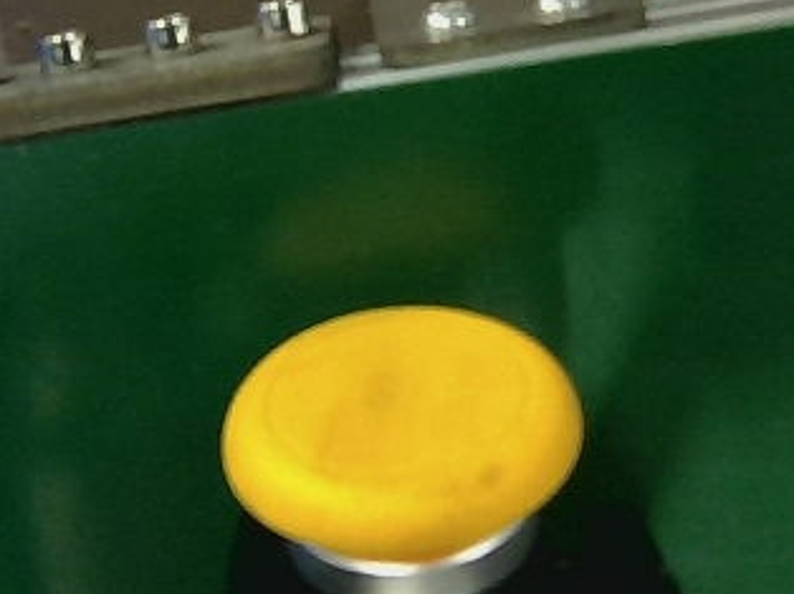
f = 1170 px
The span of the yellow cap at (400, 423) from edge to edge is 4.3 cm.
